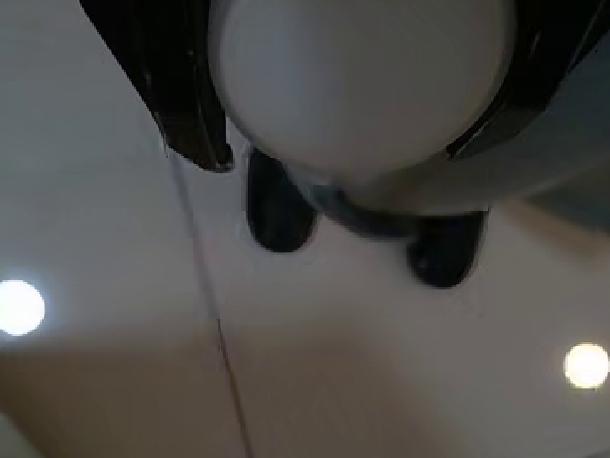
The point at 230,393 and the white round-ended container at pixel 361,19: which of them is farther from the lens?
The point at 230,393 lies farther out.
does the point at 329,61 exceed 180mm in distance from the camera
No
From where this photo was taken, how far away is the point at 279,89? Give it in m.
The point at 279,89 sits about 0.082m away.
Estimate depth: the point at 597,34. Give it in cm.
It's about 8.0cm away.
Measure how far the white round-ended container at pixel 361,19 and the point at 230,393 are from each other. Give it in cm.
About 56.5cm, straight-line.
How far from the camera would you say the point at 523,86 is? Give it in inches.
It's 3.4in away.
